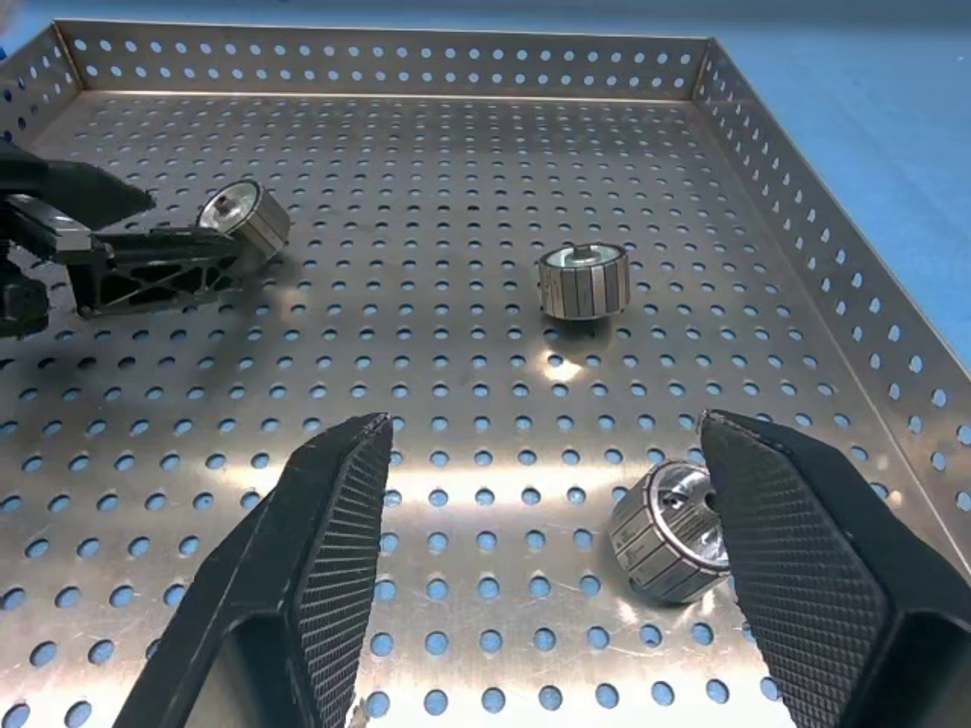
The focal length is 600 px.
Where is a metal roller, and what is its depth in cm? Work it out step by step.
Position in the image: (665, 524)
Edges: (653, 469), (679, 602)
Apparent size = √((679 − 653)² + (602 − 469)²) = 136 px
True size ≈ 3.9 cm
Depth = focal length × true size / apparent size = 600 × 3.9 / 136 = 17.2 cm
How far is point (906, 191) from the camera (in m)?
0.374
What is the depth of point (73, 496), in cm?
19.7
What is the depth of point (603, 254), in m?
0.250
